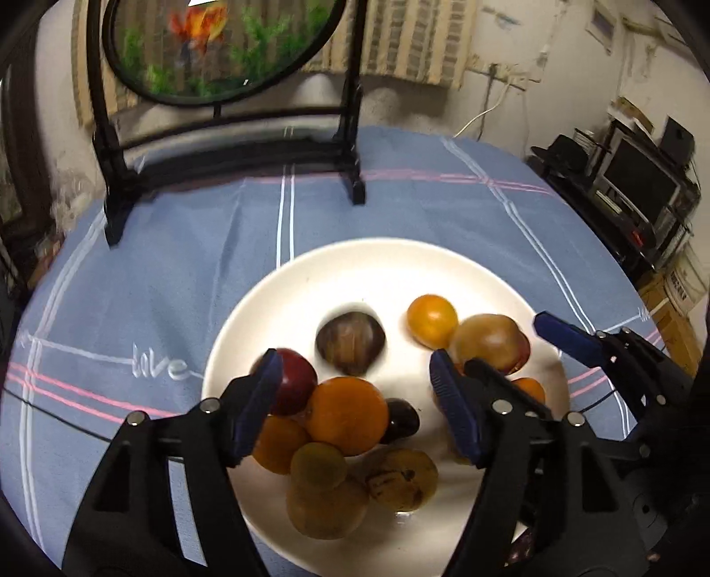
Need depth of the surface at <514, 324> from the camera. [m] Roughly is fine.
Around 0.15 m
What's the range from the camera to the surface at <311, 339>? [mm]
Around 196 mm
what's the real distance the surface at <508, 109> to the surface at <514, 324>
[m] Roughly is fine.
Around 1.20 m
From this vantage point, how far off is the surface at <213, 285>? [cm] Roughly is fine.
Around 22 cm
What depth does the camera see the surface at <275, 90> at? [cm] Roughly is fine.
Around 74 cm
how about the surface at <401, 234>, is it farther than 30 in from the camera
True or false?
False
